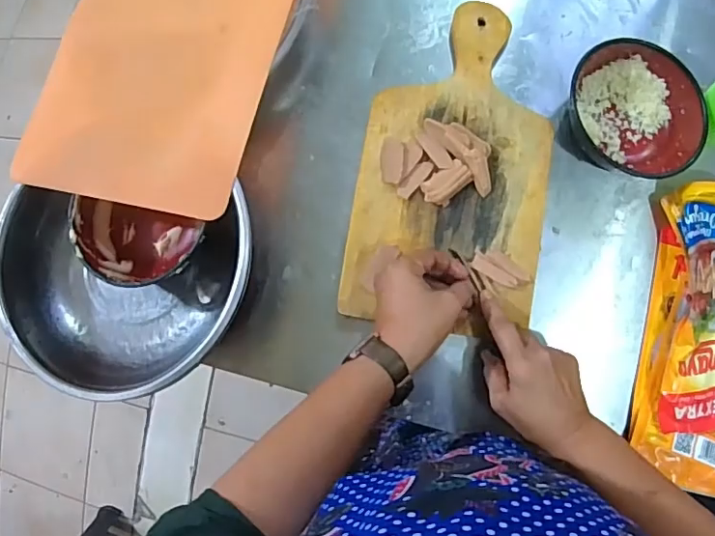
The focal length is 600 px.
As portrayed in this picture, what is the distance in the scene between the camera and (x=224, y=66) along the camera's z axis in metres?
0.531

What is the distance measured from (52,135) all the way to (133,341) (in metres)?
0.228

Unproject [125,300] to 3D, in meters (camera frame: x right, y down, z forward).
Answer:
(-0.243, 0.027, 0.588)

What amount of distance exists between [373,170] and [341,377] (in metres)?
0.229

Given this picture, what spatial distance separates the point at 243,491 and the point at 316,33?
48.6cm

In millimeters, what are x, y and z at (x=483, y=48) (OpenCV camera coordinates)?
(127, -234, 583)

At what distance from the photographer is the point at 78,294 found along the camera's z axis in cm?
58.0

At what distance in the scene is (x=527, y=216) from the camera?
1.853 ft

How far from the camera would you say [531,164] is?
1.867 ft

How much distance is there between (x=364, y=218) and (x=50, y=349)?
0.338 m

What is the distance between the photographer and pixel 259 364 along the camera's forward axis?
0.595m

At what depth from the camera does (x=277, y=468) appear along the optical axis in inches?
14.58

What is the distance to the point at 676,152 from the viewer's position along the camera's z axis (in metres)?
0.543

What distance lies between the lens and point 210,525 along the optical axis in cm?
33.0

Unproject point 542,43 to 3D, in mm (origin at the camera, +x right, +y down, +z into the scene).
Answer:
(195, -253, 597)

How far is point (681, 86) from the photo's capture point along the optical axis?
52.5cm
